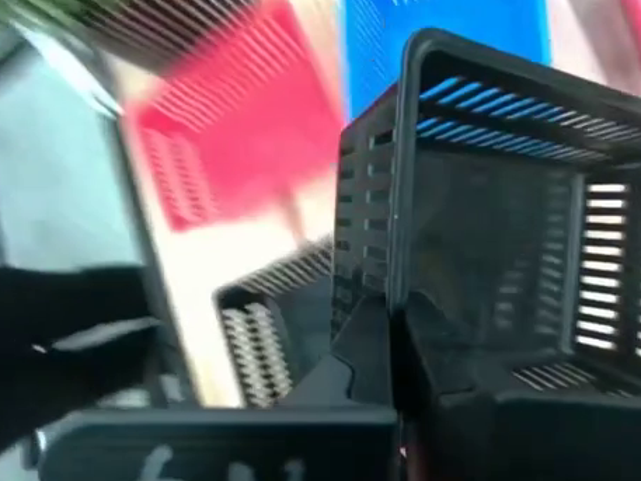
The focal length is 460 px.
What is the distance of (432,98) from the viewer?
140 mm

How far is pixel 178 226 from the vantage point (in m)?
0.40

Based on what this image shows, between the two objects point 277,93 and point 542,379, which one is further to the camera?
point 277,93

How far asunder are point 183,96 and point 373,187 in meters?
0.32

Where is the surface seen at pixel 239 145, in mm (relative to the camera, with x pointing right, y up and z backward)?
(-68, 80, -380)

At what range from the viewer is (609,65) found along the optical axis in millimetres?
272

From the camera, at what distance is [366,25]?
312mm

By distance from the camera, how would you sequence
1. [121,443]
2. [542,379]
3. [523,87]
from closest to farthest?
[121,443], [523,87], [542,379]

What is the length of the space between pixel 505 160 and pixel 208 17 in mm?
272

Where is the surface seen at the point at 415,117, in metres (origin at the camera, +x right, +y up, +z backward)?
(0.023, 0.029, -0.107)

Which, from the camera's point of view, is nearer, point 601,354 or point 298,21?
point 601,354

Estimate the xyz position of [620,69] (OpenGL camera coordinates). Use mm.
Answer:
(183, 105, -270)

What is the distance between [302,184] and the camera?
0.36m

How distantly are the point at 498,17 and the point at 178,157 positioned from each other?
27.8 cm

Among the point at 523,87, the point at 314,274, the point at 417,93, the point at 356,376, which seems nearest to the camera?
the point at 356,376

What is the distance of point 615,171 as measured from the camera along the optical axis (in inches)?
7.97

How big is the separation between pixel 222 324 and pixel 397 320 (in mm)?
304

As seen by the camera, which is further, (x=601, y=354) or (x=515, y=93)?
(x=601, y=354)

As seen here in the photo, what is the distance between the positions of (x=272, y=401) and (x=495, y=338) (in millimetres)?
210

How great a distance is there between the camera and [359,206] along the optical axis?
13.1 centimetres

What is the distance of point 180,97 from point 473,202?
28.7 cm

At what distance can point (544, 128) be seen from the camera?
166 mm

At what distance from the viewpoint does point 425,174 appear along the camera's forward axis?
184 mm
